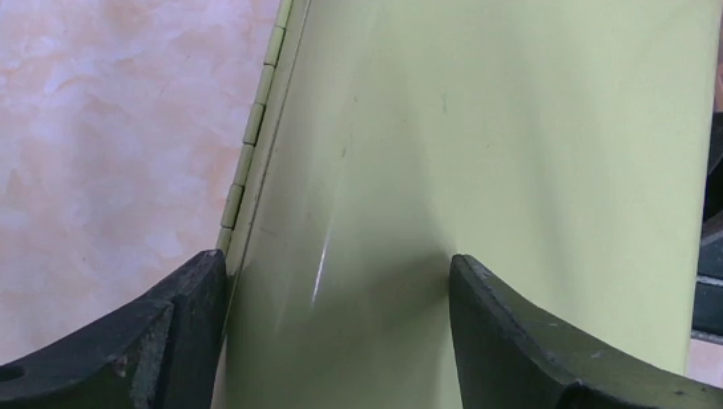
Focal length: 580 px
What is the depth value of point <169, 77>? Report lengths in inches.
13.0 inches
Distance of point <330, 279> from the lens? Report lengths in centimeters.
13.9 centimeters
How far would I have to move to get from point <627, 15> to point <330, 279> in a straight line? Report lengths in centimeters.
13.2 centimeters
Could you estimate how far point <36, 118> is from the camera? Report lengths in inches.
12.2 inches
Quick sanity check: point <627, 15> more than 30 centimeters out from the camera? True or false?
false
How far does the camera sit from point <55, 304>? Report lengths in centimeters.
30.1 centimeters
